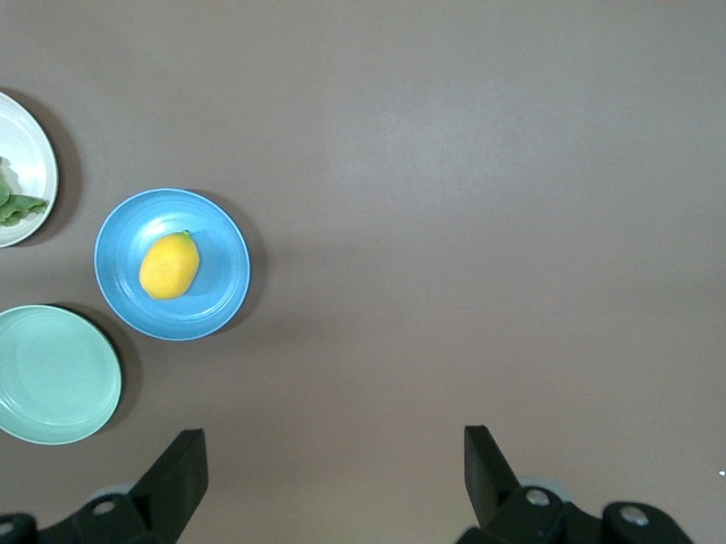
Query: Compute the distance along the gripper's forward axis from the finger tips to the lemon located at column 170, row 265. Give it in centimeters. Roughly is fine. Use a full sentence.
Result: Only counting the approach direction, the lemon located at column 170, row 265 is forward of the fingertip plane by 37 centimeters.
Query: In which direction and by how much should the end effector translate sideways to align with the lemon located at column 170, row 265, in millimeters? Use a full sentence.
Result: Centering the tool tip on the lemon located at column 170, row 265 calls for a sideways translation of 221 millimeters to the left.
